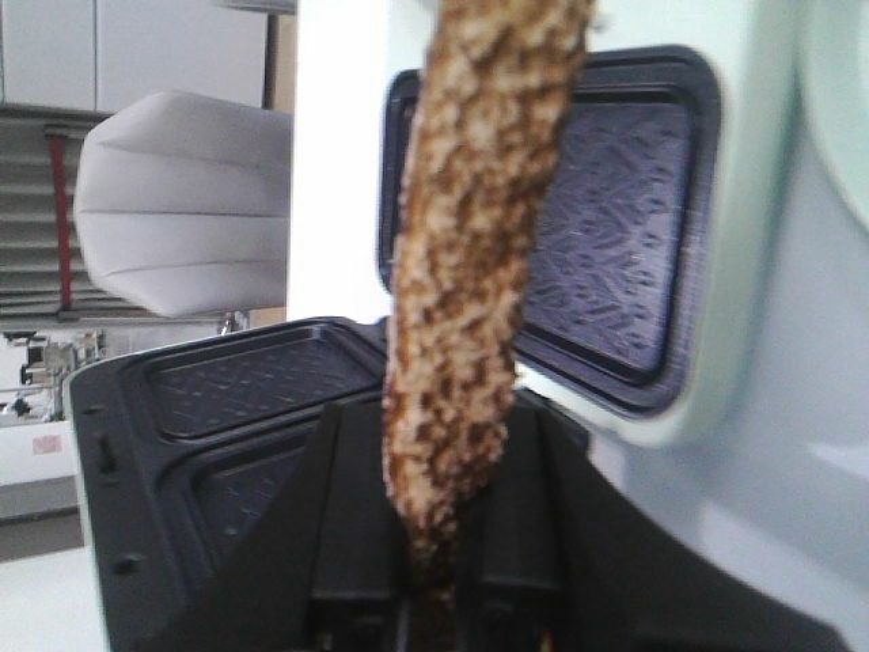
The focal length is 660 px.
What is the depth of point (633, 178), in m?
0.255
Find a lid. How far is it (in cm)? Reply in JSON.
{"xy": [617, 257], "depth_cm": 26.4}
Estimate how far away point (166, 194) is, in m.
1.506
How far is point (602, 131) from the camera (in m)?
0.267
